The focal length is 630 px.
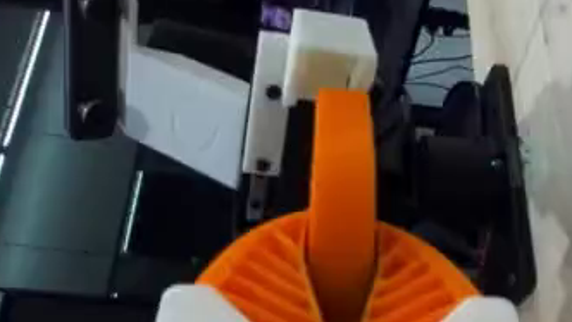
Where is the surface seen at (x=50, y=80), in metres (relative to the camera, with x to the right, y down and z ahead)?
(-1.157, -0.397, 3.220)

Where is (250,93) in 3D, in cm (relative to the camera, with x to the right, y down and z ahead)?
(-1.8, -3.4, 32.5)

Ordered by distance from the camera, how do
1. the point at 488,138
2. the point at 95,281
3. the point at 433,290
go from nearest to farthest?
the point at 433,290
the point at 488,138
the point at 95,281

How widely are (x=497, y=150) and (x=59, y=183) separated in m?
2.849

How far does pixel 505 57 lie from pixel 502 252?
17.2cm

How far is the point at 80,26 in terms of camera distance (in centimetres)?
36.2

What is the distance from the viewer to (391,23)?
105.9cm

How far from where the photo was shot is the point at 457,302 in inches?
6.23

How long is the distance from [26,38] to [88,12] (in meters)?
3.190

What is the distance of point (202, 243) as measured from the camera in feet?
9.717

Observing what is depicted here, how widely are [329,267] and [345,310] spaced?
13mm

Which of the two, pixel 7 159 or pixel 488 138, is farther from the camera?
pixel 7 159

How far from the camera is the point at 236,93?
0.340 metres

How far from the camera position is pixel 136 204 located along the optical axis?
301.1cm

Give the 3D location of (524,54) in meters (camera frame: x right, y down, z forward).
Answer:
(0.182, -0.081, 0.473)

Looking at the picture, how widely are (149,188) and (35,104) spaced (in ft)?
2.303

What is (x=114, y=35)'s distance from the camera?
0.367m

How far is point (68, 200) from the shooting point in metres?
3.008

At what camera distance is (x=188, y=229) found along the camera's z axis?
117.74 inches

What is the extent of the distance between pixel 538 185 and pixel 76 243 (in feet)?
9.134

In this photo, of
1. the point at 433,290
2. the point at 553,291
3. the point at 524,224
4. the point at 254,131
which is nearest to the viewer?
the point at 433,290

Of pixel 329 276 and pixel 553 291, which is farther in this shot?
pixel 553 291

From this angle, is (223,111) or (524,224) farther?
(524,224)
